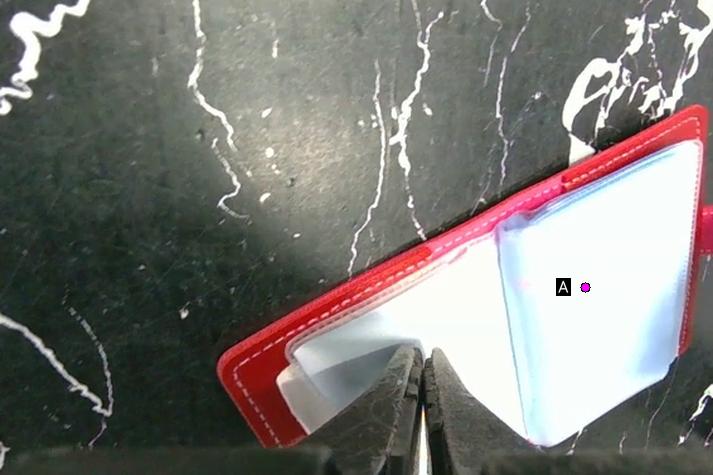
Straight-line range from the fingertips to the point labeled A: 6 cm.
